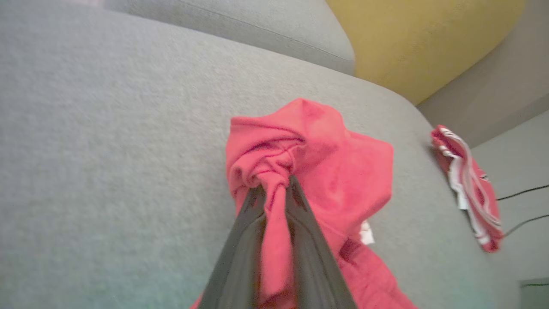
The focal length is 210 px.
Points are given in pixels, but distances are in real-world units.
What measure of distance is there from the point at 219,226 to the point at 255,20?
17.10 inches

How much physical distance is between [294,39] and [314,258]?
1.693ft

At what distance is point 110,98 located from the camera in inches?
5.54

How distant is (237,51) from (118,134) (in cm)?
17.4

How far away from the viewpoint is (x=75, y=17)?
0.17 m

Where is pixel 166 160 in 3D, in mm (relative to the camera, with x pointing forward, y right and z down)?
(137, -71, -2)

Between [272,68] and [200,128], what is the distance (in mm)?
152

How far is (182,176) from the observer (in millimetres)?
136

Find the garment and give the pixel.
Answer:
[471,192]

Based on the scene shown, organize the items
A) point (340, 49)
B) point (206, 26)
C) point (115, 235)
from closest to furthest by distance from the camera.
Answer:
point (115, 235) → point (206, 26) → point (340, 49)

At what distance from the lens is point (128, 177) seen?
12.1 cm

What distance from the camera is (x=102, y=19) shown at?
0.584 ft

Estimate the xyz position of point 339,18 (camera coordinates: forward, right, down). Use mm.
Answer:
(627, 198, -445)

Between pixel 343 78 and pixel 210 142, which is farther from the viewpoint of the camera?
pixel 343 78

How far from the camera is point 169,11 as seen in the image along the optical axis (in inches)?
13.01

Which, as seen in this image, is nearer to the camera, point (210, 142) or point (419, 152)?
point (210, 142)

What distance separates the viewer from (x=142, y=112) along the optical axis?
5.76 inches

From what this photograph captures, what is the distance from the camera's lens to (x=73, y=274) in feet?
0.30
